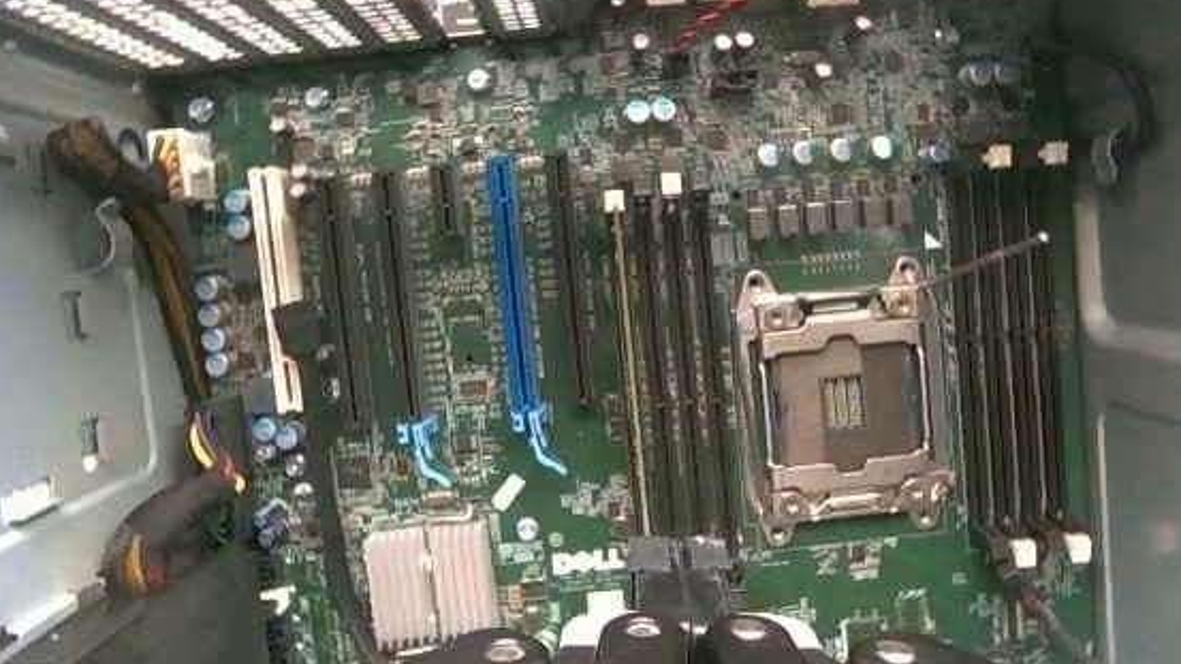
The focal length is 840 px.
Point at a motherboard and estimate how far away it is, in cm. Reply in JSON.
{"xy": [558, 302], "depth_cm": 31.0}
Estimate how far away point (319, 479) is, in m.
0.304
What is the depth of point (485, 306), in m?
0.310
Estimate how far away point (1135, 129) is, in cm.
27.9
